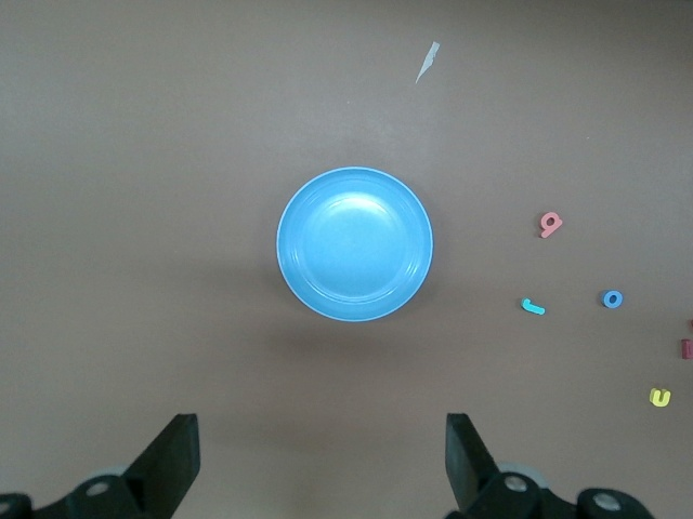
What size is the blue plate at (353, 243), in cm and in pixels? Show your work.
True size ≈ 19.7 cm
Edges: (276, 244), (432, 244)
Apparent size = 432 - 276 = 156 px
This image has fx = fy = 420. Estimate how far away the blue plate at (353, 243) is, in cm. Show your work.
Distance = focal length · true size / apparent size = 420 · 19.7 / 156 = 53.0 cm
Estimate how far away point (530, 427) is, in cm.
59.6
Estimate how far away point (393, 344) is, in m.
0.576
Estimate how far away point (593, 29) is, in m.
0.513
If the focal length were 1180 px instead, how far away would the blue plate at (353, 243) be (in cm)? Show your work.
Distance = focal length · true size / apparent size = 1180 · 19.7 / 156 = 149.0 cm
